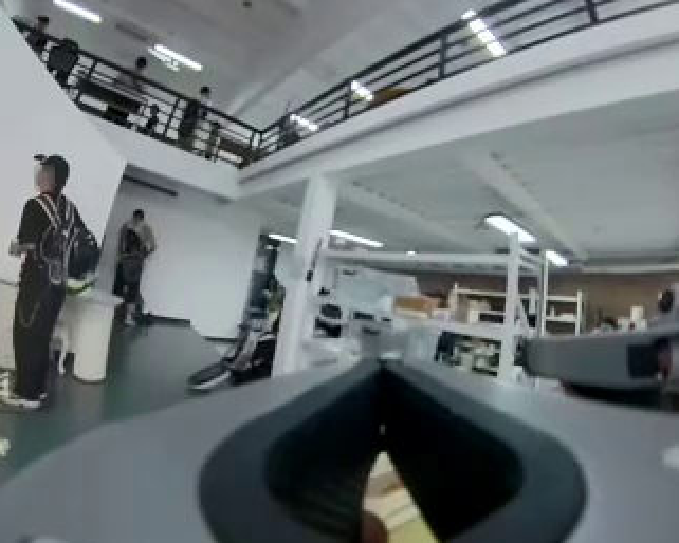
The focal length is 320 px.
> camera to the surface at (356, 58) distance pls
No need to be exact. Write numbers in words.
Five hundred twenty-seven centimetres
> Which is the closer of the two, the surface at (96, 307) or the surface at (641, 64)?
The surface at (641, 64)
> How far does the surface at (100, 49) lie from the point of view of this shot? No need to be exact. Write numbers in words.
Five hundred thirteen centimetres
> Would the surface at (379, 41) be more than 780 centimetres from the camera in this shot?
No
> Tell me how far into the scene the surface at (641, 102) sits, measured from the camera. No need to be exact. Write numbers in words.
One hundred two centimetres
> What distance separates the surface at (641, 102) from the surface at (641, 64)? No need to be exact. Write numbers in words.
Twenty-one centimetres
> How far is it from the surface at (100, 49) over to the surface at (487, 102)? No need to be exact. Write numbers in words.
Eight hundred eleven centimetres
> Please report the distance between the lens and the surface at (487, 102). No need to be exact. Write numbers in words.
One hundred seventy centimetres
